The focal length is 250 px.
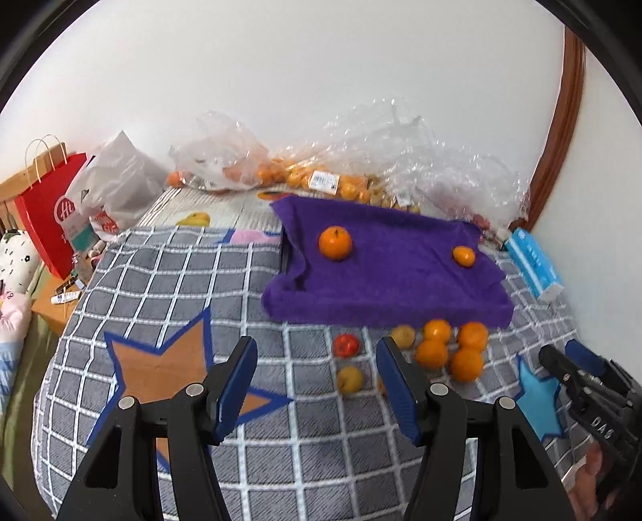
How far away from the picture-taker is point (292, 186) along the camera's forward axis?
0.47m

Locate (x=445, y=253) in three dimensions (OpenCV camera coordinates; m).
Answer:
(0.219, -0.044, 0.379)

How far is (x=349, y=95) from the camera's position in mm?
400

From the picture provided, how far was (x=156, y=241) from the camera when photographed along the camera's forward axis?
0.29 metres

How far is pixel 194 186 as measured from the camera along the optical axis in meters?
0.38

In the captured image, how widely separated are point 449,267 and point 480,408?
1.077 feet

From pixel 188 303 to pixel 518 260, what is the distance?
590mm

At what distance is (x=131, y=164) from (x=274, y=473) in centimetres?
57.1

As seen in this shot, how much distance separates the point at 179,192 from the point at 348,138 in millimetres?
341

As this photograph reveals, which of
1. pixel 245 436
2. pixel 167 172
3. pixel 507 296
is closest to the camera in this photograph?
pixel 245 436

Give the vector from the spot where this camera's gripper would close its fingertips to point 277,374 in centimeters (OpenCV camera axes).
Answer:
(-3.4, 5.1, 7.5)

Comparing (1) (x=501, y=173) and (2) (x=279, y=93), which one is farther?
(2) (x=279, y=93)

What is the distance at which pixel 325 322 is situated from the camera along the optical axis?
24.6 cm

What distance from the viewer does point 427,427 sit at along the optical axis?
0.200ft

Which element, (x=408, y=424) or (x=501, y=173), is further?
(x=501, y=173)

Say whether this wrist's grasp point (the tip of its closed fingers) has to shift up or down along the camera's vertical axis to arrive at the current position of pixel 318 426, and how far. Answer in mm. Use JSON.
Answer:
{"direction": "down", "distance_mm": 86}

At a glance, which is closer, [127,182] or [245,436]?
[245,436]

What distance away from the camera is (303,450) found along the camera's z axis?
0.16 metres

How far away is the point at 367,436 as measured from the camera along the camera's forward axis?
0.566 feet

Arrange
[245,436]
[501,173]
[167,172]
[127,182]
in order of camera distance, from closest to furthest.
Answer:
[245,436], [501,173], [127,182], [167,172]

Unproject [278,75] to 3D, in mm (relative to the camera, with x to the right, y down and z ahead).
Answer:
(-77, -404, 364)

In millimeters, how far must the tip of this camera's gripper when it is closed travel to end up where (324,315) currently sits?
110

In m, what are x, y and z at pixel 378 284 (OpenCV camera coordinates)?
(0.078, 0.008, 0.303)

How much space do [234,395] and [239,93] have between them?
537 mm

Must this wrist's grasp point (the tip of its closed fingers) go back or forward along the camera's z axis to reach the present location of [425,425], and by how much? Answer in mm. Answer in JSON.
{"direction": "back", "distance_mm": 69}

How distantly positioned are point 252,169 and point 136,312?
284mm

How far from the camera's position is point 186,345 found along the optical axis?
0.20 metres
